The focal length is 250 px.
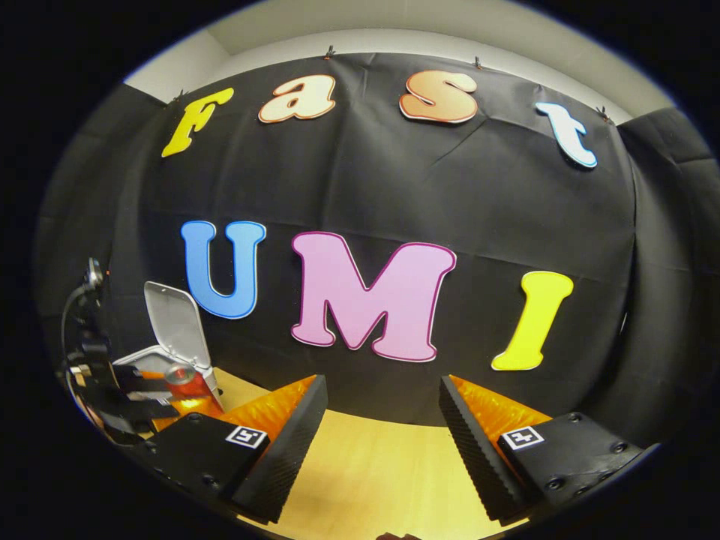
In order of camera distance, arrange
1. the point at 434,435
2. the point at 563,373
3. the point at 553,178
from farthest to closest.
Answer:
the point at 434,435 → the point at 563,373 → the point at 553,178

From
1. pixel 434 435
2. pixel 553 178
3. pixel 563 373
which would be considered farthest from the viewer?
pixel 434 435

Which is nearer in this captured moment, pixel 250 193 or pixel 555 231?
pixel 555 231

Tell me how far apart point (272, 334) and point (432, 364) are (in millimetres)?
488

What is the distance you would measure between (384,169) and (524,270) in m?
0.451

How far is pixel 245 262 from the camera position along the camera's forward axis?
25.22 inches

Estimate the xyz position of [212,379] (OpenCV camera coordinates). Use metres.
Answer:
(-0.364, 0.290, 0.437)

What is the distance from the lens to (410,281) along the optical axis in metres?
0.560

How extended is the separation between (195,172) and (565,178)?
1.180 metres

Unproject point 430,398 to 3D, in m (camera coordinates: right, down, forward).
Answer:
(0.214, 0.462, 0.629)

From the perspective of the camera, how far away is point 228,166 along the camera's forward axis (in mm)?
614

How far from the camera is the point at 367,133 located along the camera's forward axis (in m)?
0.533

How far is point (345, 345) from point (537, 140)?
859mm

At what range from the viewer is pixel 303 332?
0.654 m

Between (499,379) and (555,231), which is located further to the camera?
(499,379)

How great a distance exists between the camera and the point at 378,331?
0.606 m

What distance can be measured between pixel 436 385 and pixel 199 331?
2.160ft

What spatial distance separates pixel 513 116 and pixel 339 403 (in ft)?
3.836

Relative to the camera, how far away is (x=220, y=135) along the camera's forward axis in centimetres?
60.3

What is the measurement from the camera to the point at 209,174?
631 millimetres

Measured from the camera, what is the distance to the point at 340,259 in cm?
58.8

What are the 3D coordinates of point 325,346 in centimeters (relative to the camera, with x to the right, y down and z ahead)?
(-10.4, 25.0, 65.2)

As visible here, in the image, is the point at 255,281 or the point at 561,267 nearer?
the point at 561,267
